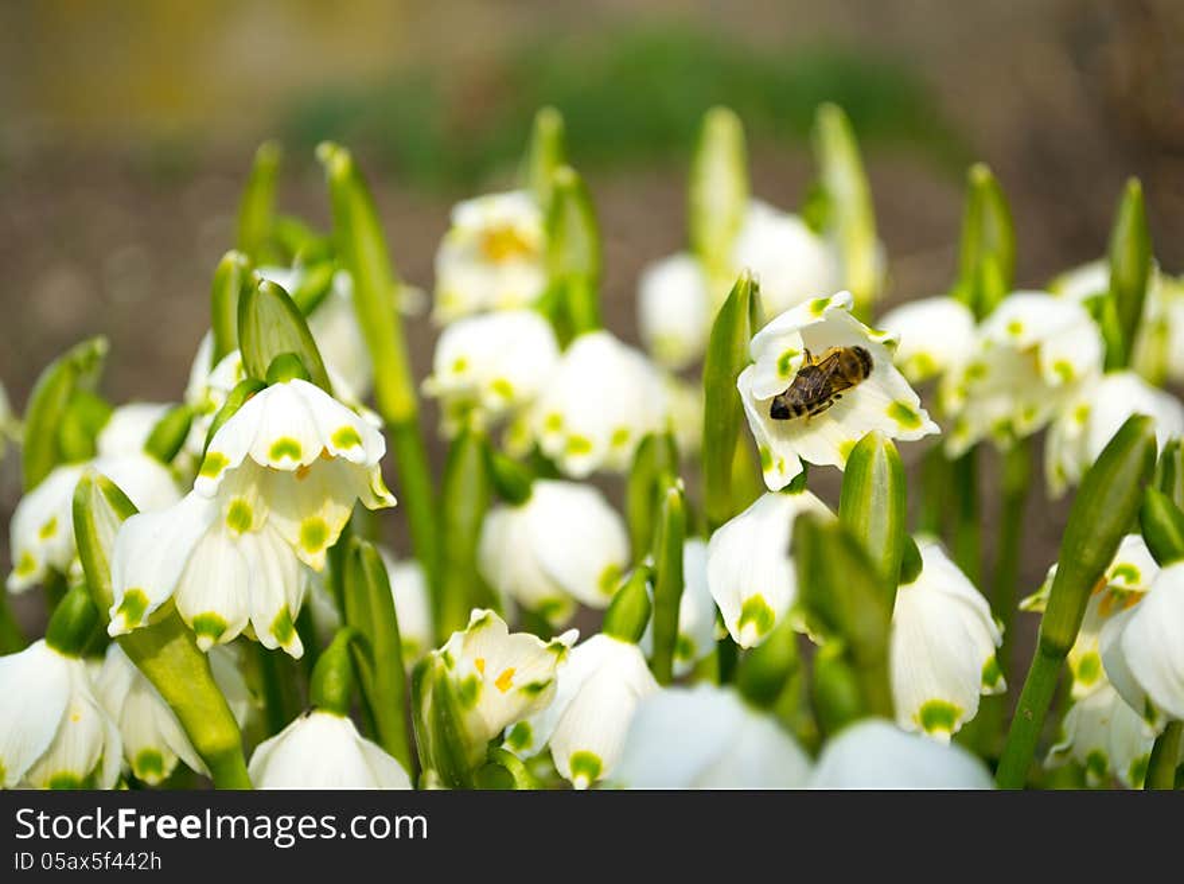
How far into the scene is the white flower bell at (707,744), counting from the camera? 0.235 metres.
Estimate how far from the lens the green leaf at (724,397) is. 0.282 metres.
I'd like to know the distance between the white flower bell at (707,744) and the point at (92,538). 0.085 metres.
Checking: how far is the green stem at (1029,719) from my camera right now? 0.289 metres.
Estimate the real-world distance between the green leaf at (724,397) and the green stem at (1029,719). 0.056 metres.
